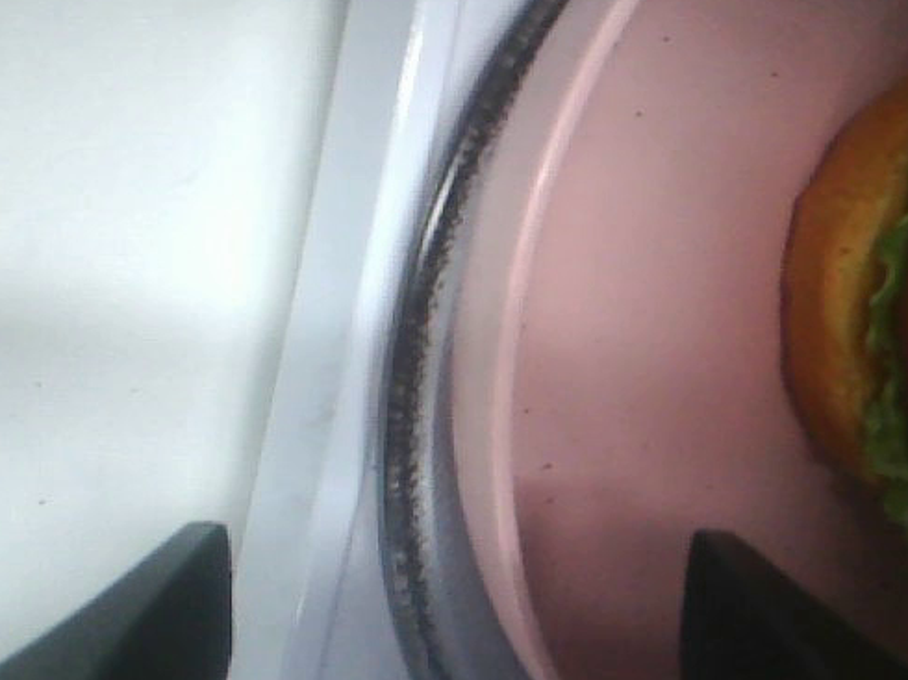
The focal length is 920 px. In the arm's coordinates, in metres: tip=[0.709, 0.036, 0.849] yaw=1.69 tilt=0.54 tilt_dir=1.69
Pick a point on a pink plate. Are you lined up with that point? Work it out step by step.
Pink plate: pixel (623, 419)
Going straight down, the gripper lands at: (303, 430)
Gap right in the image: about 0.061 m
Gap up in the image: about -0.005 m
Image right, in the arm's axes = (cos(yaw), sin(yaw)) = (cos(1.69), sin(1.69)) = (-0.119, 0.993)
Image up, in the arm's axes = (-sin(yaw), cos(yaw)) = (-0.993, -0.119)
Move = gap right * image right + gap up * image up = 0.061 * (-0.119, 0.993) + (-0.005) * (-0.993, -0.119) = (-0.002, 0.061) m
Goal = tip + move = (0.709, 0.036) + (-0.002, 0.061) = (0.707, 0.097) m
Length of the move = sqrt((-0.002)^2 + 0.061^2) = 0.061 m
Lined up (within 0.02 m)? 0.061 >= 0.02, so no
